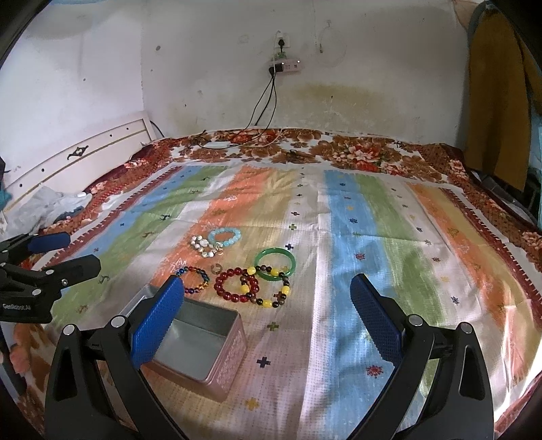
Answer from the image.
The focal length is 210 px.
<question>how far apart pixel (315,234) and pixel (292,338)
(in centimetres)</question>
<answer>24.0 centimetres or so.</answer>
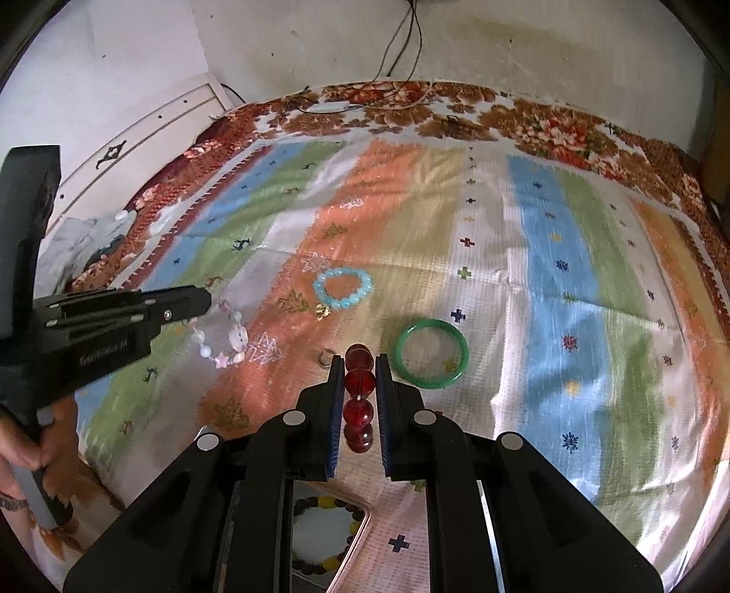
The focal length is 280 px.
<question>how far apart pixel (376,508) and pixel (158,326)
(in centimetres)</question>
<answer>21.1 centimetres or so.</answer>
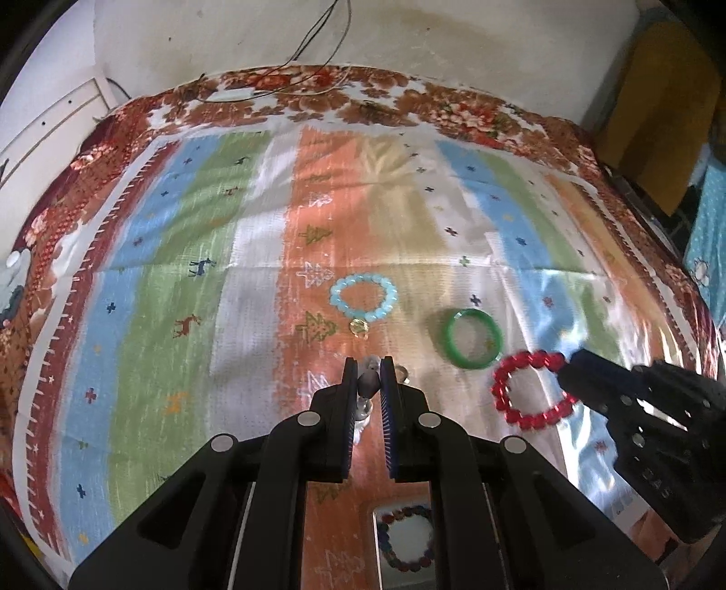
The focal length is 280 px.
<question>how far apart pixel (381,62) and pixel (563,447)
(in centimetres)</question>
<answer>108.9 centimetres or so.</answer>
